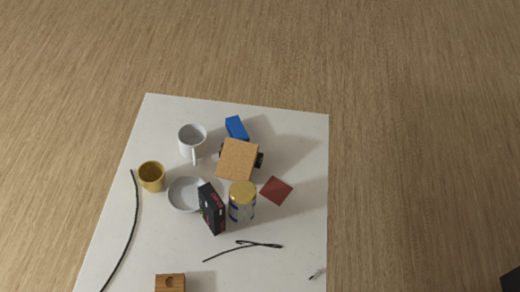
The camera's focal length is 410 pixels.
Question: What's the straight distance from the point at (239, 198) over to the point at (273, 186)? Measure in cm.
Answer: 18

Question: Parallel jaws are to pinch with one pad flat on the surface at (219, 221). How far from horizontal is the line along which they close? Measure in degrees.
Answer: 0

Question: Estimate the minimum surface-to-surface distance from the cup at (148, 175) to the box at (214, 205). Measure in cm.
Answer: 12

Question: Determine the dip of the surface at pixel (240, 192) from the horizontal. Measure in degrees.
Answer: 0

